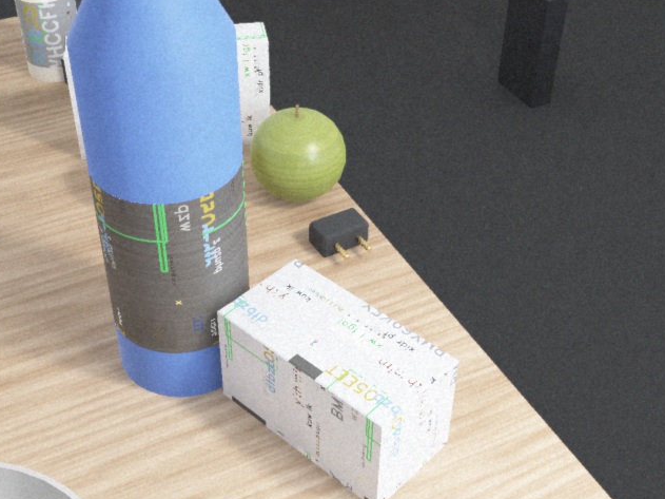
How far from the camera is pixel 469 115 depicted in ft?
7.216

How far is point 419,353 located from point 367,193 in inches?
55.79

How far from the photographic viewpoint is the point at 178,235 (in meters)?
0.553

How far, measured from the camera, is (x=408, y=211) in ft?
6.336

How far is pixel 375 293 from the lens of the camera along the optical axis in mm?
714

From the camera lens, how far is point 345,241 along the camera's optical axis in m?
0.742

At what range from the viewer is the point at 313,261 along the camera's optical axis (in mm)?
741

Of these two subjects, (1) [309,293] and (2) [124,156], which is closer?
(2) [124,156]

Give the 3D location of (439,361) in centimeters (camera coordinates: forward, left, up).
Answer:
(56.3, -6.1, -6.3)

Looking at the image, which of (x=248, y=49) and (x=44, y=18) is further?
(x=44, y=18)

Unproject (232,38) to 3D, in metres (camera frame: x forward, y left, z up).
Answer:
(0.515, 0.052, 0.109)

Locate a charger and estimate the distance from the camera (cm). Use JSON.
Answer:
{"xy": [339, 233], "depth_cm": 73.5}

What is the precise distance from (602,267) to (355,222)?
117.1 centimetres

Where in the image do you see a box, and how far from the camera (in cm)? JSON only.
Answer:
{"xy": [336, 380], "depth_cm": 55.0}

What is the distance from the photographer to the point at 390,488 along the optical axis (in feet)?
1.885

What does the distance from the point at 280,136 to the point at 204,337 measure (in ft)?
0.667

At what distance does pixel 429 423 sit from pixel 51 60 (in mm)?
540

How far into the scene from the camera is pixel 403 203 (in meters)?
1.952

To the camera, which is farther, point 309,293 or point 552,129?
point 552,129
